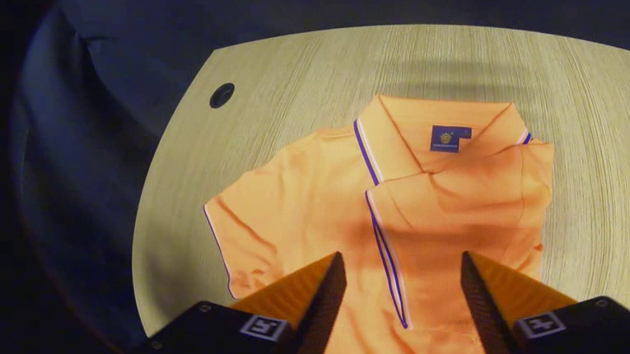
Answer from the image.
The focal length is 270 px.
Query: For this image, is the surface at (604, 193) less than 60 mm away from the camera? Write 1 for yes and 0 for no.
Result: 0
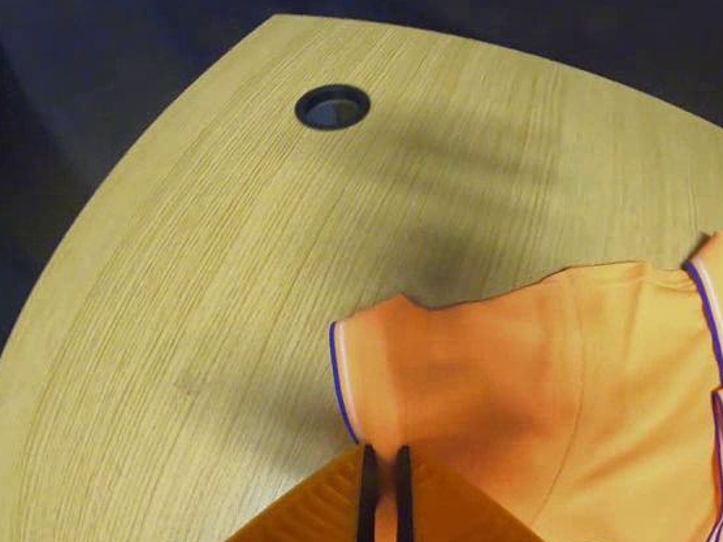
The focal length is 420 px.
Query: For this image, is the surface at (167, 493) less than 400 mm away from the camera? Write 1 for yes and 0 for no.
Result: 1
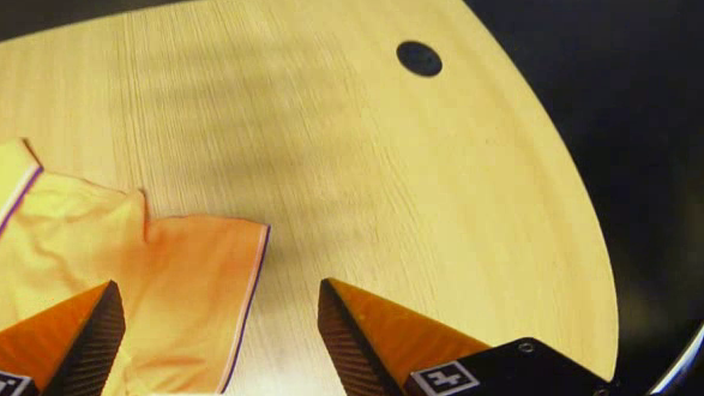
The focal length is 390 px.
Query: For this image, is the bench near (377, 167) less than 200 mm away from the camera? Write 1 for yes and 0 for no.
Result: 0
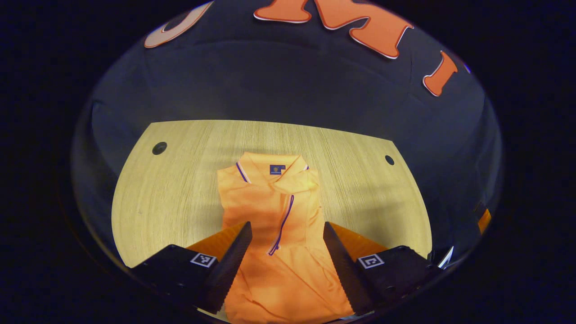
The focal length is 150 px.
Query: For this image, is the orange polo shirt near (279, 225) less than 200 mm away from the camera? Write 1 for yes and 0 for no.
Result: 0
